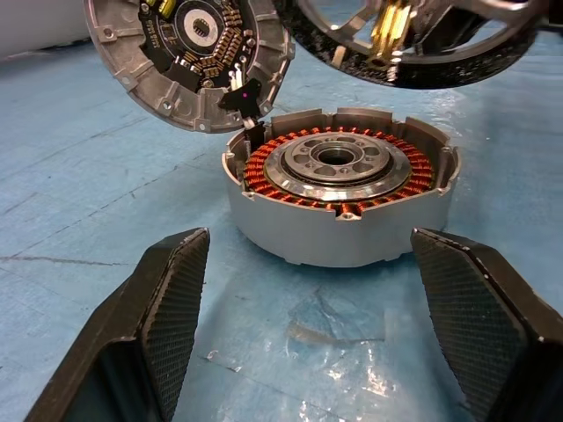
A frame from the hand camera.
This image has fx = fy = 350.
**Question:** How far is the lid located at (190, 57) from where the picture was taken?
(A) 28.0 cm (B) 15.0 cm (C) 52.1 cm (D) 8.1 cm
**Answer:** B

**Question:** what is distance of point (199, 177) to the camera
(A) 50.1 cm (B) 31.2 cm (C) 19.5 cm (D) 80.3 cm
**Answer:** C

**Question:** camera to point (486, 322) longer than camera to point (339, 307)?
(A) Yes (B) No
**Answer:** B

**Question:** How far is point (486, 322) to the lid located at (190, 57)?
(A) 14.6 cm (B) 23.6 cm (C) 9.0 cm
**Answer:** A

